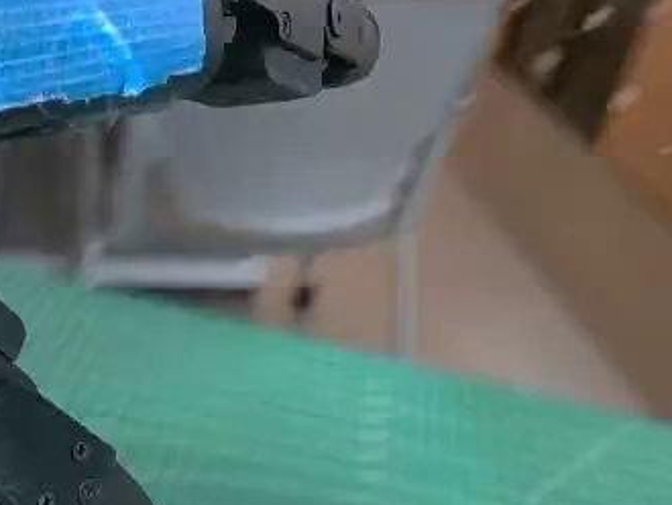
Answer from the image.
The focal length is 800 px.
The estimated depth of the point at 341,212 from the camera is 112.9cm.
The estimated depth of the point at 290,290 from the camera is 160.0cm.
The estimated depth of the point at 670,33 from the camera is 232.8cm.
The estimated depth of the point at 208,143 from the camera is 97.2cm.
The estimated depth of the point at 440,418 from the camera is 46.4cm.
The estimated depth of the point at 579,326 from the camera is 176.2cm.
